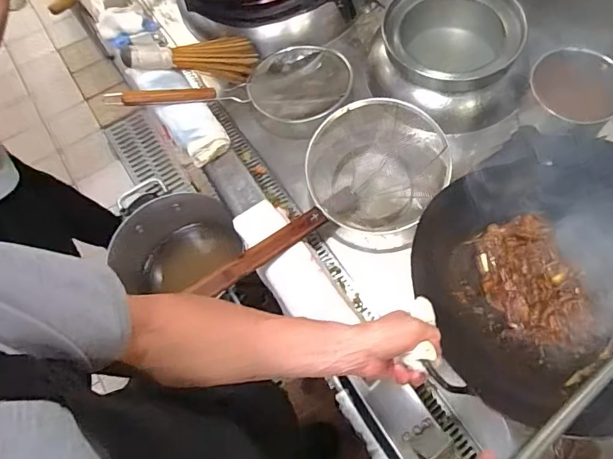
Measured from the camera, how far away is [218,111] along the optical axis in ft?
3.567

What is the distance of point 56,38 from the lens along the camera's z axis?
87.28 inches

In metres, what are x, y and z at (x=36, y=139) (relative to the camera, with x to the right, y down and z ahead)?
(-1.142, -0.389, 1.973)

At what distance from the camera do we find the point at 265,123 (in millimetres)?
1059

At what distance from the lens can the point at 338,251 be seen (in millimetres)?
918

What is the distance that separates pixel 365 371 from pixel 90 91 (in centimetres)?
201.8

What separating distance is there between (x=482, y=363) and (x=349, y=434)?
2.948 feet

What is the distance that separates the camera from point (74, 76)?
2.105 m

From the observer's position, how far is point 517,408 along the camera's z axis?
0.576m

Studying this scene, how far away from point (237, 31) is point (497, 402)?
982 millimetres

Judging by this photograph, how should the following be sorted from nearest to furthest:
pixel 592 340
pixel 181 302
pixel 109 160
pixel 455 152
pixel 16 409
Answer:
1. pixel 16 409
2. pixel 181 302
3. pixel 592 340
4. pixel 455 152
5. pixel 109 160

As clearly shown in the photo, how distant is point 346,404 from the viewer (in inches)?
30.64

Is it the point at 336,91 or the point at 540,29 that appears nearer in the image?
the point at 336,91

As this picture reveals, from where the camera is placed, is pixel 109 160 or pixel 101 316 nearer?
pixel 101 316

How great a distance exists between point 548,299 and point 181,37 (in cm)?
118.3

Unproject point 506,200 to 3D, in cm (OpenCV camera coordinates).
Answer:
(36.0, -5.1, 75.8)

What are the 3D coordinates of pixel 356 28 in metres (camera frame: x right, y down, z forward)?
(0.131, -0.526, 1.106)

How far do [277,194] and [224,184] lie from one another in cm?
11.5

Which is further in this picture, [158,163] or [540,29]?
[158,163]

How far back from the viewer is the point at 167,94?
37.83 inches

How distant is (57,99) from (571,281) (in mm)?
2179

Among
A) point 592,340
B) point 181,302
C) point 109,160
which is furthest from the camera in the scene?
point 109,160

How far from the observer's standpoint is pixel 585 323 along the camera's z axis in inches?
27.15
